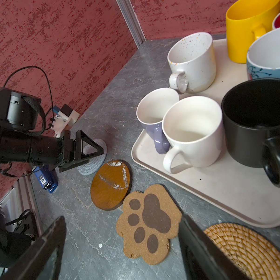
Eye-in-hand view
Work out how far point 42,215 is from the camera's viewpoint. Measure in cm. 41.4 centimeters
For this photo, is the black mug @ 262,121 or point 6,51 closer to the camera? the black mug @ 262,121
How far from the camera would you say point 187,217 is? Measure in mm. 94 millimeters
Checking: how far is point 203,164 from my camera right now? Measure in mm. 277 millimeters
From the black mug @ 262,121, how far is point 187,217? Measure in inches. 10.5 inches
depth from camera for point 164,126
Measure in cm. 25.7 centimeters
